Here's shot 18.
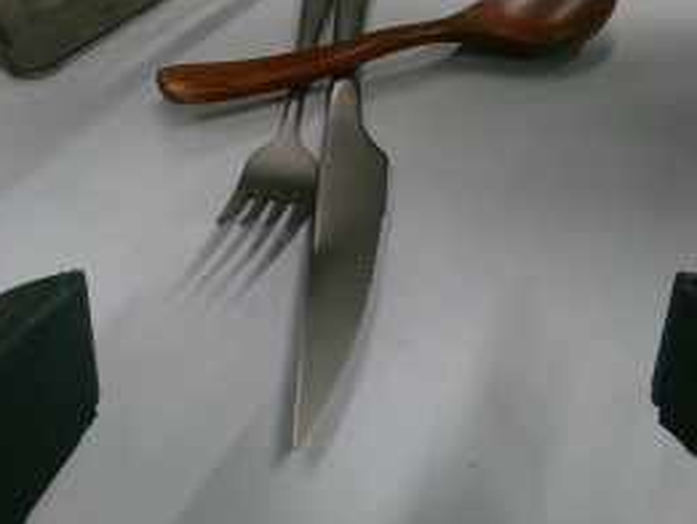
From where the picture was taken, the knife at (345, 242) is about 6 inches away.
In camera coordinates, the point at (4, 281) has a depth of 6 inches.
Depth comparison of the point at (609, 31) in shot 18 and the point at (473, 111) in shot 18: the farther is the point at (609, 31) in shot 18.
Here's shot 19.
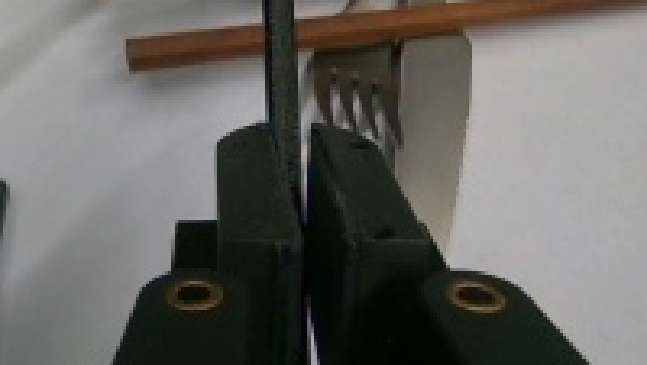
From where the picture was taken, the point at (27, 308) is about 6 inches away.
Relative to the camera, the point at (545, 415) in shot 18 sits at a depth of 6 inches.
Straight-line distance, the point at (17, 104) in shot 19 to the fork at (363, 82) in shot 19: 4 inches.
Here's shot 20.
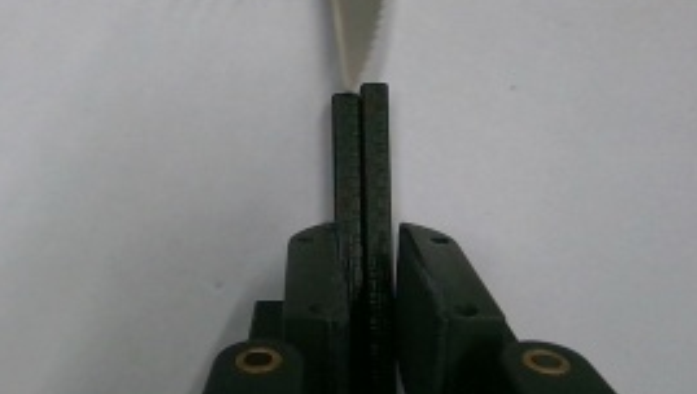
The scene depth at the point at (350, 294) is 4 inches.
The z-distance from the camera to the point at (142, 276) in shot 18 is 6 inches.
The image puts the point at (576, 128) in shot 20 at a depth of 5 inches.
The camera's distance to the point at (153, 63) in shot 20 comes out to 5 inches.
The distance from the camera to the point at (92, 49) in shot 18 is 8 inches.
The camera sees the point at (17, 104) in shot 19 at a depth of 7 inches.
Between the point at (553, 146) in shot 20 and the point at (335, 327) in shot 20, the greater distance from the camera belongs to the point at (553, 146) in shot 20.
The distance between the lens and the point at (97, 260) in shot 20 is 5 inches.
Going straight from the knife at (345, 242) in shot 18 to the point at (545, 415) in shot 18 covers 3 inches.
